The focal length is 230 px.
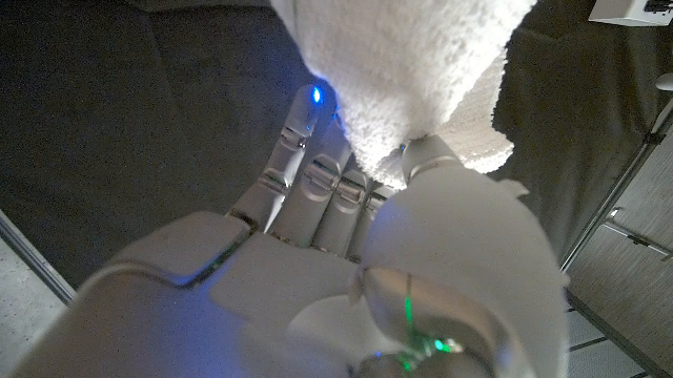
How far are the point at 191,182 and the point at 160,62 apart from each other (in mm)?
201

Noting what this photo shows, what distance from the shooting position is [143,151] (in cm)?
43.6

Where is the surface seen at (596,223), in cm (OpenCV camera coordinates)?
(86.0, 8.0, 78.5)

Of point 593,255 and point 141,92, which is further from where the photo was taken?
point 593,255

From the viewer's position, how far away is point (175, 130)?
0.429 metres

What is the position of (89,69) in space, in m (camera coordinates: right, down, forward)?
(-0.394, -0.185, 0.367)

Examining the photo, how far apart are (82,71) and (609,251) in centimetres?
231.6

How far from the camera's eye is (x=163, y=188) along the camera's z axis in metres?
0.474

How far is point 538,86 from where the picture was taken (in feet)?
1.857

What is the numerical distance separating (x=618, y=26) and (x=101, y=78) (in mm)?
1051

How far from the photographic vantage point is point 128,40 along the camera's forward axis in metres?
0.358

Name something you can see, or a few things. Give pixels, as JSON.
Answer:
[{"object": "white cloth", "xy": [409, 63]}]

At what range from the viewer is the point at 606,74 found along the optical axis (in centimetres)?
58.2

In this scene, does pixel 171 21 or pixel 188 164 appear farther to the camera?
pixel 188 164

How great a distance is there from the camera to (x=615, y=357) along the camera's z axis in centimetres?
138.2

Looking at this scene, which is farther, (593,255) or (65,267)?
(593,255)

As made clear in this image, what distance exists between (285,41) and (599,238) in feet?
6.690

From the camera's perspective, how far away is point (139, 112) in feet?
1.330
